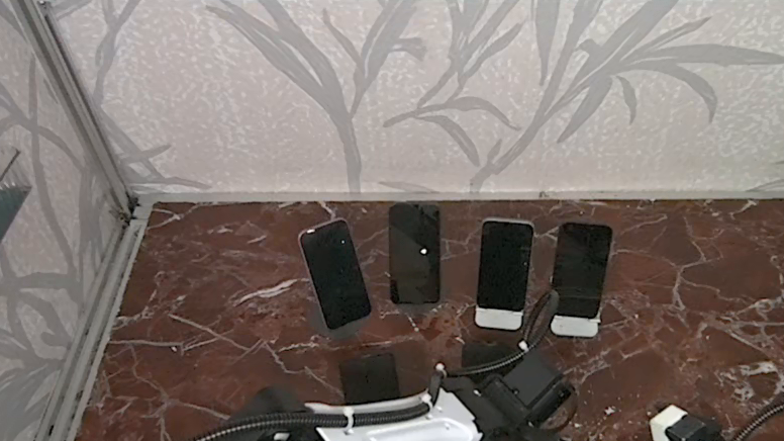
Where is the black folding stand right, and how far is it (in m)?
(503, 355), 0.759 m
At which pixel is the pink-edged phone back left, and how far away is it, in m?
(339, 287), 1.021 m
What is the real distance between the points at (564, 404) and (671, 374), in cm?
32.5
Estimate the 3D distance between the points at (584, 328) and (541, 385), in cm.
34.2
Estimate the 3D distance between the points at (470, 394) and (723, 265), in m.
0.633
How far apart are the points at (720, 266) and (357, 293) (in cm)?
57.4
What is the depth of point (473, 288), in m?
1.060
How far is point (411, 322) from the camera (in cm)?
109.1
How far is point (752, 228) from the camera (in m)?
1.217
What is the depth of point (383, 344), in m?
1.070
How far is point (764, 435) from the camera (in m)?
0.973
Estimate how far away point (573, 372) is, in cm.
103.8
